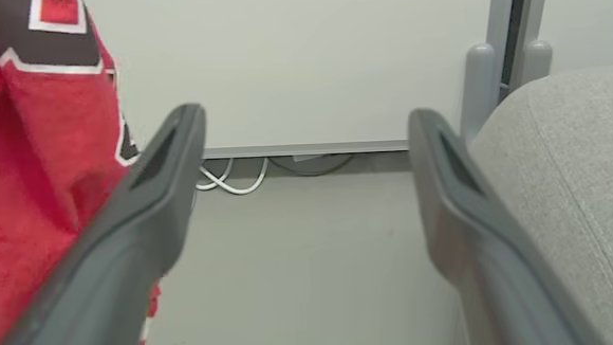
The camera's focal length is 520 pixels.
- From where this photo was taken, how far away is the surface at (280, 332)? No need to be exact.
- Somewhere near 67 cm.
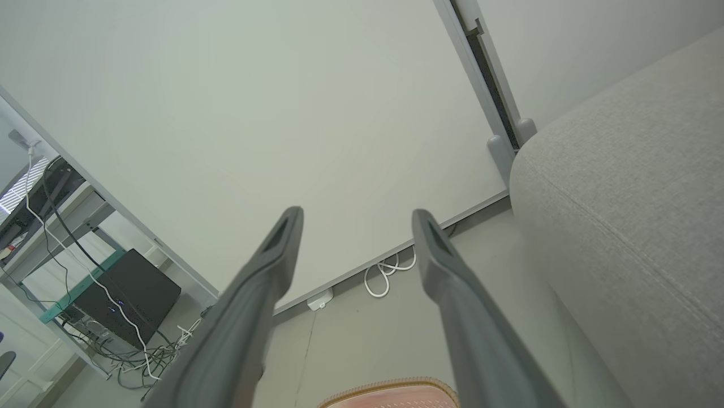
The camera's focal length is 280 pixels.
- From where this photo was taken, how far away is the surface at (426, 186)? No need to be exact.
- Somewhere near 76 cm.
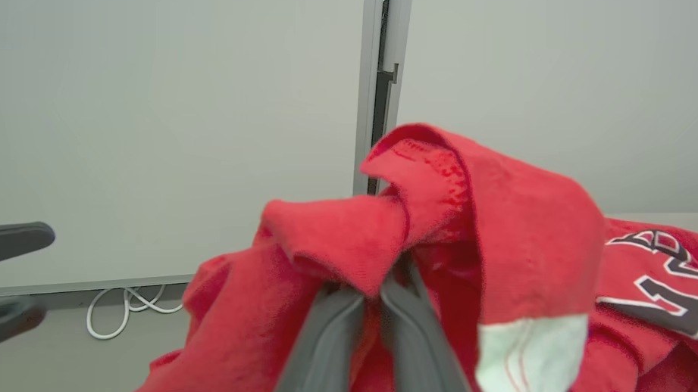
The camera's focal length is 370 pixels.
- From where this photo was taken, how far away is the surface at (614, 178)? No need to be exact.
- Somewhere near 85 cm.
